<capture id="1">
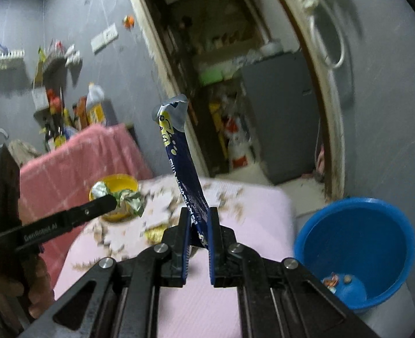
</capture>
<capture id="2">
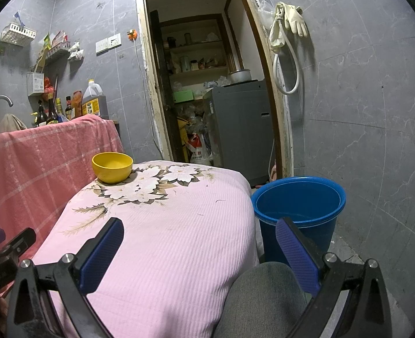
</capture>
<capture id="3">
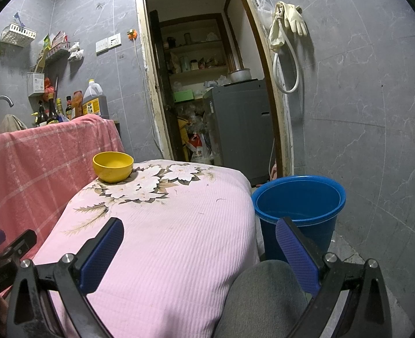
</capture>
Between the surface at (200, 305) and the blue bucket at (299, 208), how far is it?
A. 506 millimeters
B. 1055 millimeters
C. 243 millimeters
A. 506 millimeters
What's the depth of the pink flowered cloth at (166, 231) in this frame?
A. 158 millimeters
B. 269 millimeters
B. 269 millimeters
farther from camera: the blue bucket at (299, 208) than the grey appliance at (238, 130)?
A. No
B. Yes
A. No
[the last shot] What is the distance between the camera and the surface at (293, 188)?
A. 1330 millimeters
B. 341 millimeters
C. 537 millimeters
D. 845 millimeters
C. 537 millimeters
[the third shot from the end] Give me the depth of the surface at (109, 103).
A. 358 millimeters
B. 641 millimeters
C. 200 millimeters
B. 641 millimeters
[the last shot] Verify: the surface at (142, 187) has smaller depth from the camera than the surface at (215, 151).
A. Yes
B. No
A. Yes
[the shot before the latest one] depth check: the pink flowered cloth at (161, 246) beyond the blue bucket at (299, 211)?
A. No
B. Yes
A. No
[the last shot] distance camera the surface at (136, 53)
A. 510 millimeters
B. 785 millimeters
B. 785 millimeters
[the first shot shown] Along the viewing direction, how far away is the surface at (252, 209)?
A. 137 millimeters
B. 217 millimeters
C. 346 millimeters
C. 346 millimeters
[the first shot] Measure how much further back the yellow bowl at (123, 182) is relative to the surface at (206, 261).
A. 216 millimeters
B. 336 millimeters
A. 216 millimeters
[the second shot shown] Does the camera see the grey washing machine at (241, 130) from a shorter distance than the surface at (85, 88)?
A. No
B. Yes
A. No
